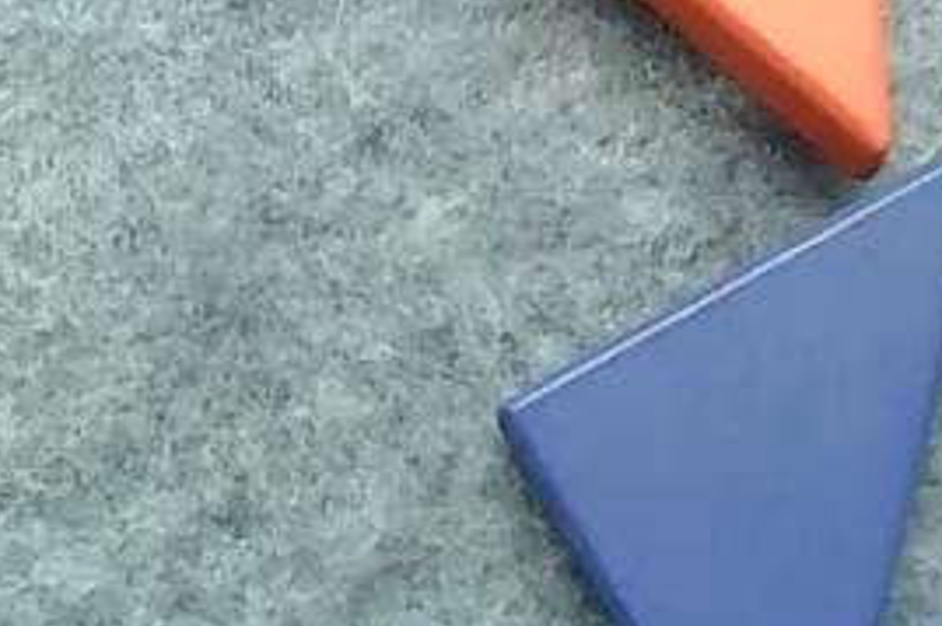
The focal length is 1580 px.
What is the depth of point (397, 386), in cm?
14.0
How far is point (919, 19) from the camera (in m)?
0.14
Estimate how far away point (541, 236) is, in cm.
14.1
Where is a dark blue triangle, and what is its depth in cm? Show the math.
Location: (719, 463)
Edge pixels: (503, 420), (904, 521)
Size in pixels = √((904 − 503)² + (521 − 420)²) = 414 px
Real size ≈ 3.3 cm
Distance from the camera = focal length × real size / size in pixels = 1580 × 3.3 / 414 = 12.6 cm
